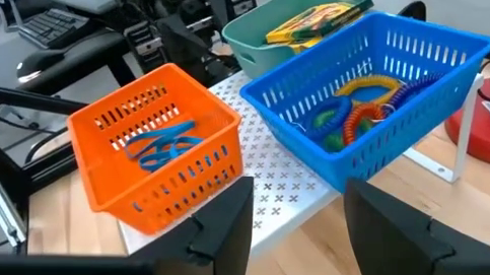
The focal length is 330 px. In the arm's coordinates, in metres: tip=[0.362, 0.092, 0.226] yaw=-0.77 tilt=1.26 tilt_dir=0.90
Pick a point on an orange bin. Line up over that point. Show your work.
Orange bin: at (147, 198)
Spot straight below the gripper: below the image
Offset right in the image ~ -0.113 m
Offset up in the image ~ 0.070 m
Image right, in the arm's axes = (cos(yaw), sin(yaw)) = (cos(-0.77), sin(-0.77)) = (0.718, -0.696)
Image up, in the arm's axes = (-sin(yaw), cos(yaw)) = (0.696, 0.718)
Move = offset right * image right + offset up * image up = -0.113 * (0.718, -0.696) + 0.070 * (0.696, 0.718) = (-0.032, 0.129) m
Goal = tip + move = (0.362, 0.092) + (-0.032, 0.129) = (0.330, 0.221) m
Distance to move = sqrt((-0.032)**2 + 0.129**2) = 0.133 m
Lined up before moving (within 0.02 m)? 0.133 >= 0.02, so no
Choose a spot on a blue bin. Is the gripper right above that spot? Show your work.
Blue bin: at (400, 47)
Spot straight below the gripper: below the image
Offset right in the image ~ 0.089 m
Offset up in the image ~ 0.197 m
Image right, in the arm's axes = (cos(yaw), sin(yaw)) = (cos(-0.77), sin(-0.77)) = (0.718, -0.696)
Image up, in the arm's axes = (-sin(yaw), cos(yaw)) = (0.696, 0.718)
Move = offset right * image right + offset up * image up = 0.089 * (0.718, -0.696) + 0.197 * (0.696, 0.718) = (0.201, 0.080) m
Goal = tip + move = (0.362, 0.092) + (0.201, 0.080) = (0.563, 0.172) m
Distance to move = sqrt(0.201**2 + 0.080**2) = 0.216 m
Lined up (within 0.02 m)? 0.216 >= 0.02, so no
